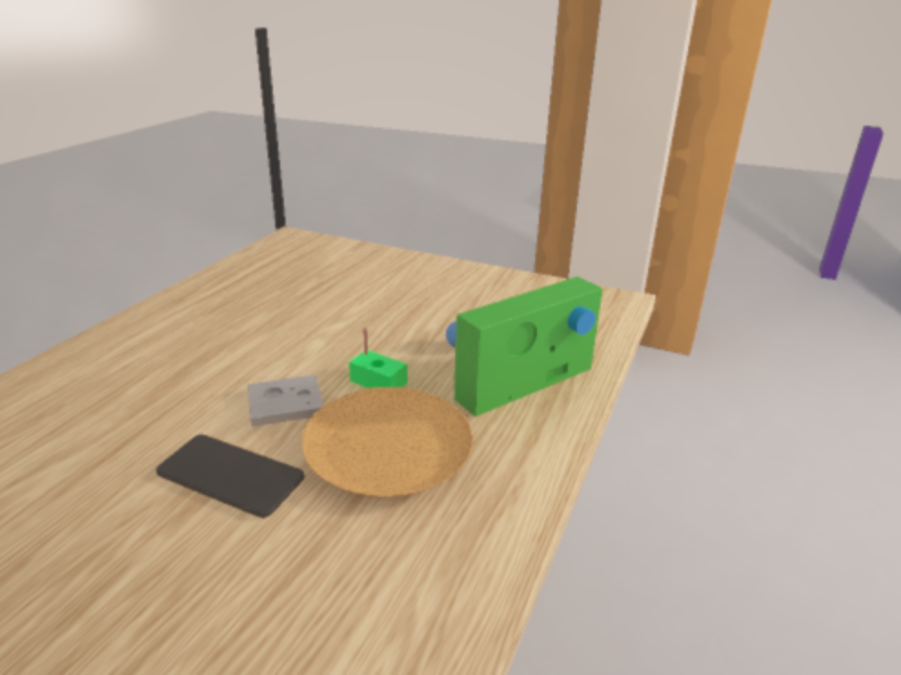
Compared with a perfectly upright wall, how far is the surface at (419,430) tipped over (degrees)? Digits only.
90
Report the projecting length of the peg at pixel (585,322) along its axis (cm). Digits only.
1.6
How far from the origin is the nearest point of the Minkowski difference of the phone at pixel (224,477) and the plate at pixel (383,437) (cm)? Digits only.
1.2
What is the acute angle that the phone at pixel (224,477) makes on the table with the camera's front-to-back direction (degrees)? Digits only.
68
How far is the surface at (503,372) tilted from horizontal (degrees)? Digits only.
90
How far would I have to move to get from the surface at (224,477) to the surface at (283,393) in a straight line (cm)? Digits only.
16.0
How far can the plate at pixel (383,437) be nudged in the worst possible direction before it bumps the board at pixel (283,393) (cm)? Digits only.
0.7
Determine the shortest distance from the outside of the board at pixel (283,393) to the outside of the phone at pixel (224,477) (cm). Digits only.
4.3
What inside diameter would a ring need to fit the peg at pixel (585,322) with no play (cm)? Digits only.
3.3
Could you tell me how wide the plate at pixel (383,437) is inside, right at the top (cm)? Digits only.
19.8
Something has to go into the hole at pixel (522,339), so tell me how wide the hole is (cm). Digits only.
4.8
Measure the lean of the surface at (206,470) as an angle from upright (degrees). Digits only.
90
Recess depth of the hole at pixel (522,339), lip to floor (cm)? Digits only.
0.5
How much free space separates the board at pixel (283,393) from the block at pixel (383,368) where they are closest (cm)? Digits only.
4.5
